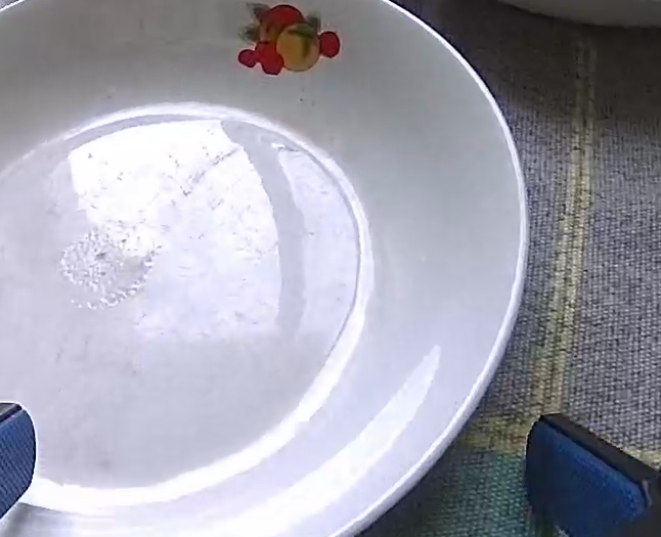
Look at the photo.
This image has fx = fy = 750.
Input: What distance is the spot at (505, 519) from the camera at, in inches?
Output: 5.8
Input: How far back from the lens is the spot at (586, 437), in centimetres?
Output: 12.0
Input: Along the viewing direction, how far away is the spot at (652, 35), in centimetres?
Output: 22.8
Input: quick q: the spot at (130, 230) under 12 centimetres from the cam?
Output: Nope.
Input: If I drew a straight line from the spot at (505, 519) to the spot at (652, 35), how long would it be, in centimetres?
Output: 16.6
